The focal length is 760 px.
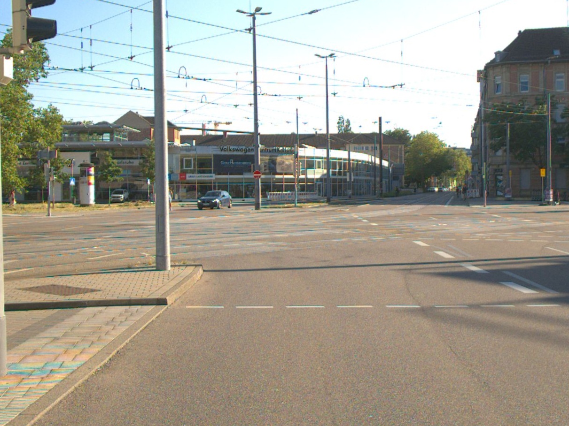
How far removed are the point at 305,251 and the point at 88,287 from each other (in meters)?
8.48

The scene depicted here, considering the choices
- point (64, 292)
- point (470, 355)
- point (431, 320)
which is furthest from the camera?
point (64, 292)

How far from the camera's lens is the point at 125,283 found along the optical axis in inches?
461

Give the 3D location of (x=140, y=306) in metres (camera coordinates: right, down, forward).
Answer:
(-1.88, 1.17, 10.00)

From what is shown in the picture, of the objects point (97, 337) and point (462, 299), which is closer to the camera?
point (97, 337)

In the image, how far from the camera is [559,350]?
7.62 m

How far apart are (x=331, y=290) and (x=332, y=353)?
4845 millimetres

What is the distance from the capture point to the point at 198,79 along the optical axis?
26971mm

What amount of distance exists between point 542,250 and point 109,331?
563 inches

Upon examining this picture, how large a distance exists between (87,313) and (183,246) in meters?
11.5

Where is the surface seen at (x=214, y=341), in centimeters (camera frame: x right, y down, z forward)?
(-72, 126, 782)

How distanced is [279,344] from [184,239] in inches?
658

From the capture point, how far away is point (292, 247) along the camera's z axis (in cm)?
1995

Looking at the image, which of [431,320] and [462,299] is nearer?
[431,320]

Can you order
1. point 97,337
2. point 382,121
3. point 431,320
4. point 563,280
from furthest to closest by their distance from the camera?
point 382,121, point 563,280, point 431,320, point 97,337

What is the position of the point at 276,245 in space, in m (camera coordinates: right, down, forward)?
(-0.21, 0.85, 20.87)

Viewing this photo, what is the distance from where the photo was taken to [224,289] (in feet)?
39.7

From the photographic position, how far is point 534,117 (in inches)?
3109

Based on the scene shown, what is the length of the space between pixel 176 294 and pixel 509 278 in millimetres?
6511

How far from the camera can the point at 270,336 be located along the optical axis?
8.20 metres

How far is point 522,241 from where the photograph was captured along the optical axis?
22.5 metres

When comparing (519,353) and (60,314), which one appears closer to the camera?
(519,353)

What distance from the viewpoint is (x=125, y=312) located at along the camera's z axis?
31.4 feet
